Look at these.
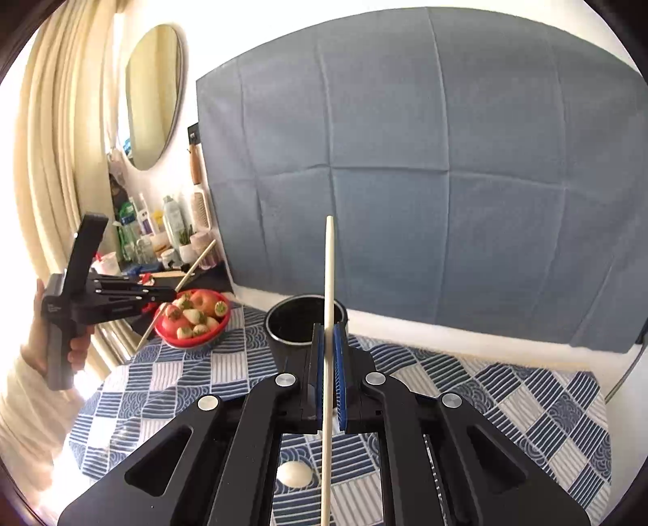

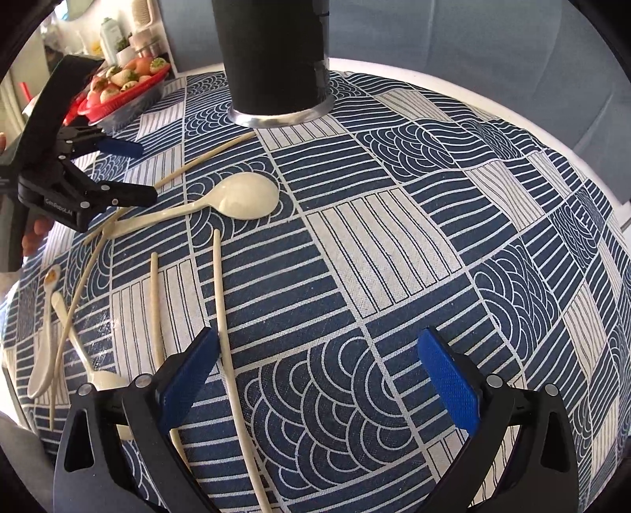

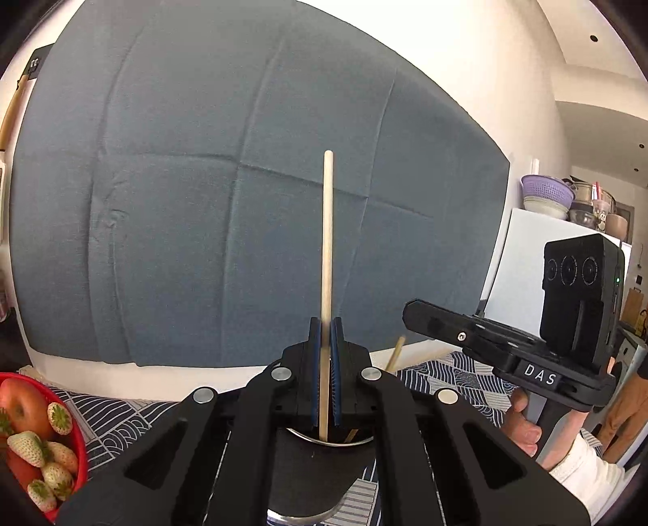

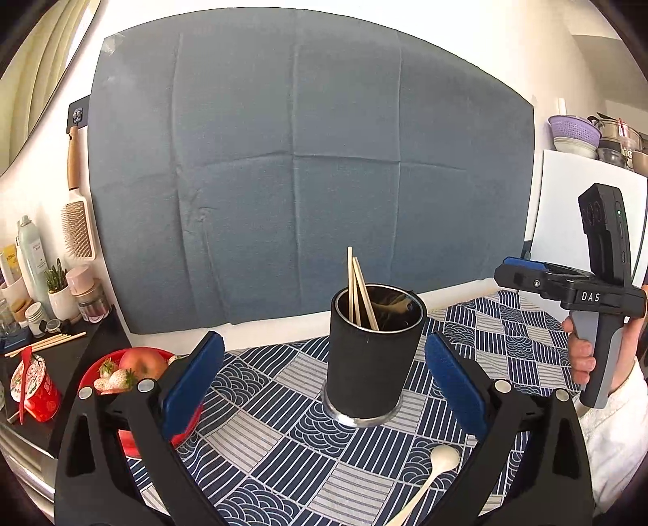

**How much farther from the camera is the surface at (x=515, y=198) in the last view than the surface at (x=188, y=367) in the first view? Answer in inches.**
6.0 inches.

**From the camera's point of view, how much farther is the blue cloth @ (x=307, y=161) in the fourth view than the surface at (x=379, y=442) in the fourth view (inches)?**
~5.4 inches.

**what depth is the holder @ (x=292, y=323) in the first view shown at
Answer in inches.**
~13.7 inches.

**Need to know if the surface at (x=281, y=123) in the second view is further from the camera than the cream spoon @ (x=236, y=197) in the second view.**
Yes.

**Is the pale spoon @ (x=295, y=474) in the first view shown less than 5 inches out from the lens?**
No.

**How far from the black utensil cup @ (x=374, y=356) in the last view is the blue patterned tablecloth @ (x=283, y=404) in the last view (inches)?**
~6.5 inches.

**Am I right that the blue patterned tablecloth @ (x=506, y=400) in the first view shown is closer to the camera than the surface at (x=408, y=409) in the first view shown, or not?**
No.

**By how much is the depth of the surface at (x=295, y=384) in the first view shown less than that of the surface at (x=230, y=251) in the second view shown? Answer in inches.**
2.4 inches.

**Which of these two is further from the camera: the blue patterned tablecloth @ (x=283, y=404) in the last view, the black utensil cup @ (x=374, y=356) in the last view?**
The blue patterned tablecloth.

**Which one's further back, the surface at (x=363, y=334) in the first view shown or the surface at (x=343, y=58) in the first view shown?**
The surface at (x=363, y=334) in the first view shown.

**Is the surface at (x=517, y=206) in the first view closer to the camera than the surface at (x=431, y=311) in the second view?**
No.

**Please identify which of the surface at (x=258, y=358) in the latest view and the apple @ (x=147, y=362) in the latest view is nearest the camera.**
The apple @ (x=147, y=362) in the latest view.

